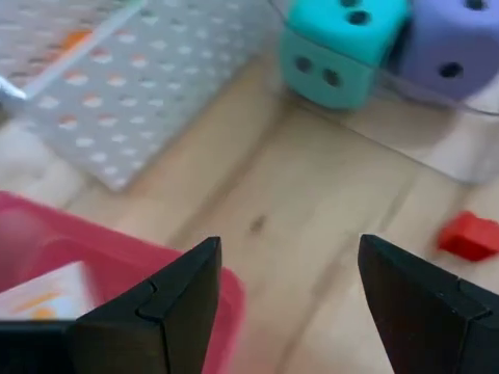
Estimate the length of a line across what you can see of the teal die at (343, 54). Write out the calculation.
Actual size ≈ 8.6 cm
Edges: (280, 54), (388, 54)
Apparent size = 388 − 280 = 108 px
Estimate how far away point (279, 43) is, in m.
0.280
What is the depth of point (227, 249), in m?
0.259
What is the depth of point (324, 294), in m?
0.243
